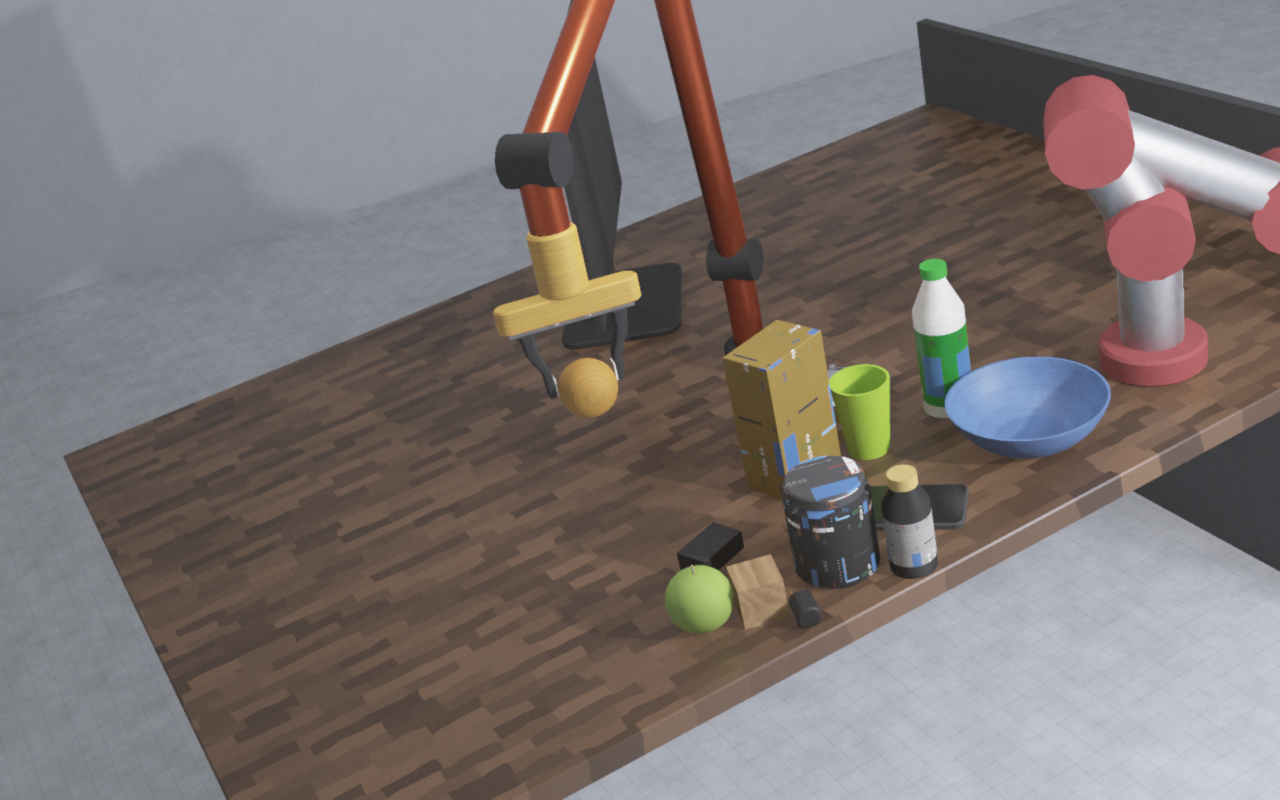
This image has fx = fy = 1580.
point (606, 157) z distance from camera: 2.32 m
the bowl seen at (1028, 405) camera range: 1.84 m
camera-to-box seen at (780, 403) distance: 1.72 m
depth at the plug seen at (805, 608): 1.57 m
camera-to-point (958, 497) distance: 1.71 m
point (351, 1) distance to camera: 4.35 m
